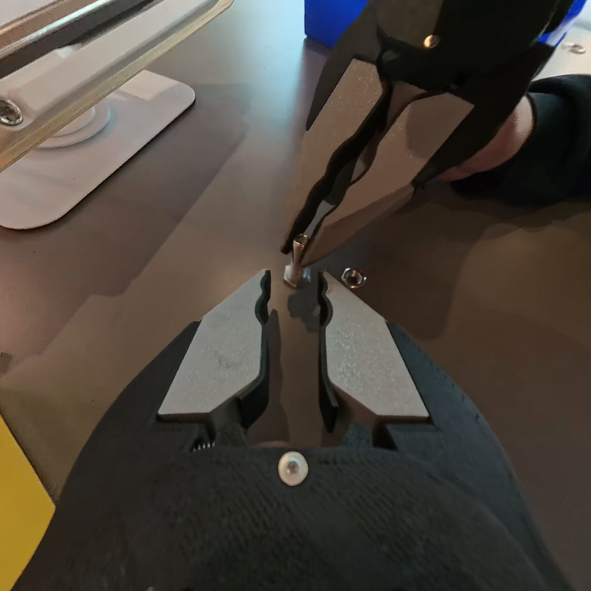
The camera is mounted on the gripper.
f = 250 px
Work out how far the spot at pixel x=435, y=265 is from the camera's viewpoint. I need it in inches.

7.9 in, roughly.

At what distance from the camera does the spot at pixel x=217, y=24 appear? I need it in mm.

The camera is 349 mm from the spot at pixel x=217, y=24.

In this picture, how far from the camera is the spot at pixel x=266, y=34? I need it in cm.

The camera is 34.7 cm from the spot at pixel x=266, y=34.

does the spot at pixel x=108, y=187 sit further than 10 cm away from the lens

yes

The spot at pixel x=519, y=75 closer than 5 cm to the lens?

no

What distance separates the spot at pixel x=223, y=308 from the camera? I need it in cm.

About 10.1 cm.

